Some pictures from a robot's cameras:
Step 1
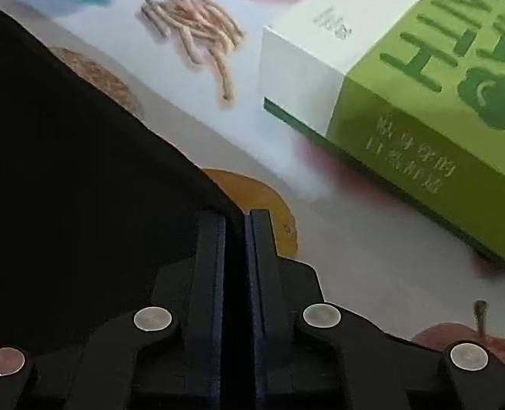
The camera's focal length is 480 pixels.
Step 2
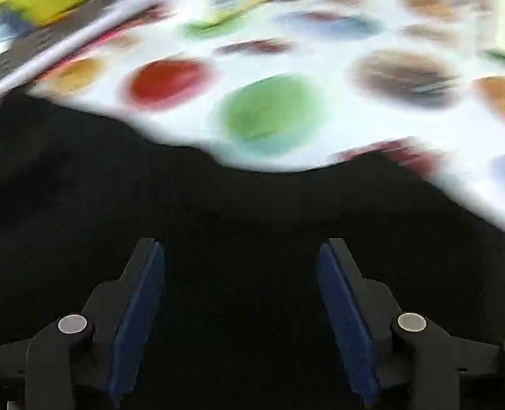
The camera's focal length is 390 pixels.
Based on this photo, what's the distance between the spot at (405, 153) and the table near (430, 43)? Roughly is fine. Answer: 18 centimeters
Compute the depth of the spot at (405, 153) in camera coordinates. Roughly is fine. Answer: 24 centimeters
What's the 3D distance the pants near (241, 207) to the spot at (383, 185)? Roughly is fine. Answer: 8 centimeters
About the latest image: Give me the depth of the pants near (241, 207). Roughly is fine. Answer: 22 centimeters
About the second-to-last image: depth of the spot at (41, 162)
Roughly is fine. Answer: 15 centimeters
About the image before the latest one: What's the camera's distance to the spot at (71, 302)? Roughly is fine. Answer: 14 centimeters
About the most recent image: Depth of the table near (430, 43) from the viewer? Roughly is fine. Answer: 34 centimeters
